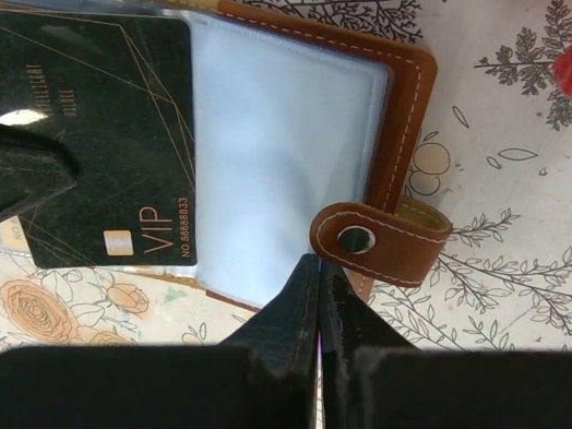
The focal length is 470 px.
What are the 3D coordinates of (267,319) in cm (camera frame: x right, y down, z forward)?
(-0.3, 2.1, 9.4)

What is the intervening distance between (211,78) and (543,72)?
3.35 inches

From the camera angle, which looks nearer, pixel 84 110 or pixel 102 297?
pixel 84 110

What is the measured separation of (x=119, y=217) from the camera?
15.6cm

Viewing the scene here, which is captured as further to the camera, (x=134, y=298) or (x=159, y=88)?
(x=134, y=298)

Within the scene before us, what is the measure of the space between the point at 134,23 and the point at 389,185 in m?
0.080

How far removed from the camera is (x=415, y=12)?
0.109 m

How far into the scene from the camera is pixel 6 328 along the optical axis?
24.2cm

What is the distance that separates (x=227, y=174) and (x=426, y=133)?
0.197 ft

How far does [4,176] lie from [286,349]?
0.330 ft

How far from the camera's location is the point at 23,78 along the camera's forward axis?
0.131m

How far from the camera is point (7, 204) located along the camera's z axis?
0.139m

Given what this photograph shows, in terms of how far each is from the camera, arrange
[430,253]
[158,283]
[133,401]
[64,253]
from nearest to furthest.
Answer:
1. [133,401]
2. [430,253]
3. [64,253]
4. [158,283]

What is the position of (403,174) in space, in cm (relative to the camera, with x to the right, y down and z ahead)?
(3.3, -1.1, 12.9)

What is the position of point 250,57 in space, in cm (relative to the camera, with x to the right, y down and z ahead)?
(-0.9, -4.1, 12.5)

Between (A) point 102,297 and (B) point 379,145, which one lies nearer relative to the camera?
(B) point 379,145

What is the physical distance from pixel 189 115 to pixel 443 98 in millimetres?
71

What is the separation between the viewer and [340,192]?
0.137 meters

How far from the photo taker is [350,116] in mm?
124

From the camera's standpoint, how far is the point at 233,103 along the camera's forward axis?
0.133 metres

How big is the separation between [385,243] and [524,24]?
0.063 metres

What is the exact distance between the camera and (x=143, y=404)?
1.27 inches

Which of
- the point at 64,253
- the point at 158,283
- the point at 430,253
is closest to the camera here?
the point at 430,253
